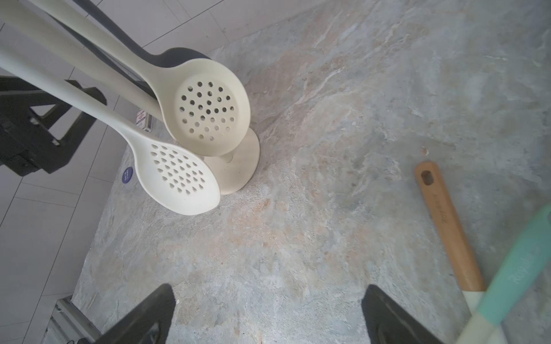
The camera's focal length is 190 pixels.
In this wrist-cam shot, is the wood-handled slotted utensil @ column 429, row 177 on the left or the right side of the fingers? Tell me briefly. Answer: Right, I think.
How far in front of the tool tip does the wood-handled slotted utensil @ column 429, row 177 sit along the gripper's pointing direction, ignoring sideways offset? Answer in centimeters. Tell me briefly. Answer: 13.9 centimeters along the approach axis.
